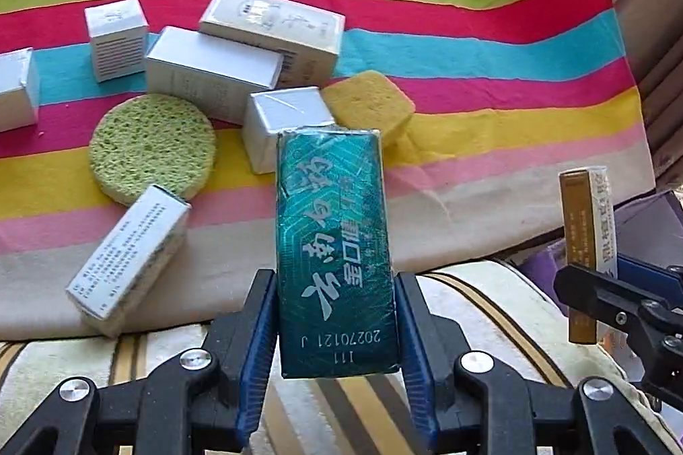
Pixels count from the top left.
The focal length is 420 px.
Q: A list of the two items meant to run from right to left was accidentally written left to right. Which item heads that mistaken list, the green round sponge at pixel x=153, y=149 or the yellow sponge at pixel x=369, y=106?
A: the green round sponge
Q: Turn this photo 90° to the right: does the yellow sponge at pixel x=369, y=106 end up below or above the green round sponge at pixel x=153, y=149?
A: below
